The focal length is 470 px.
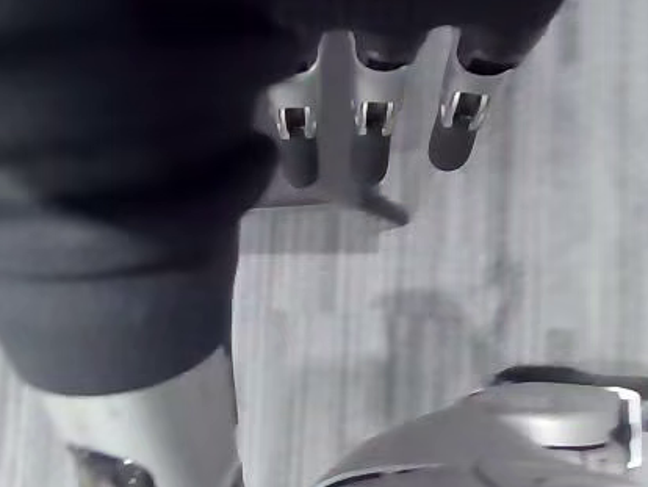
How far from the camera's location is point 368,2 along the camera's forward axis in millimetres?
63

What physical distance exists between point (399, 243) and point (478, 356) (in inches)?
7.76

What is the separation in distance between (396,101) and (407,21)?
89 millimetres

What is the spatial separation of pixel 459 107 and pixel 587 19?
640 mm

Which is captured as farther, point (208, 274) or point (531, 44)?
point (531, 44)

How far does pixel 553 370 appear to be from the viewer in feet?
1.918

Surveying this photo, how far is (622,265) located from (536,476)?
542mm

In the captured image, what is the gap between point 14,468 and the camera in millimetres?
1072

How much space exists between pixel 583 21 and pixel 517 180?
21.8 cm

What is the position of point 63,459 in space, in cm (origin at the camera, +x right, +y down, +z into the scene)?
(-57.6, 47.6, 99.2)

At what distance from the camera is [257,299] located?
2.693 ft

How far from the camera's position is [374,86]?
14.7cm

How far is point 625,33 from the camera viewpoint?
2.050ft

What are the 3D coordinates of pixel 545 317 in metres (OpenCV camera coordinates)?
(0.282, 0.094, 0.603)

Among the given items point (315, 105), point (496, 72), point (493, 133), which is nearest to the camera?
point (496, 72)

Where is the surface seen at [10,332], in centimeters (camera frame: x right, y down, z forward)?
(-3.8, 1.1, 5.6)

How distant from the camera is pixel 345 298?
29.06 inches

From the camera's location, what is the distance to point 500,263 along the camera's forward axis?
641 mm

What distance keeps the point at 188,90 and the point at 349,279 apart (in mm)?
696

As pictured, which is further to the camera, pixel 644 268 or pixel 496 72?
pixel 644 268

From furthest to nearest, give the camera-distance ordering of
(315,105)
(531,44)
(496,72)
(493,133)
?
(493,133) → (315,105) → (496,72) → (531,44)

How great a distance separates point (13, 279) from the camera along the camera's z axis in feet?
0.163

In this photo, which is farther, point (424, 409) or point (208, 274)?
point (424, 409)
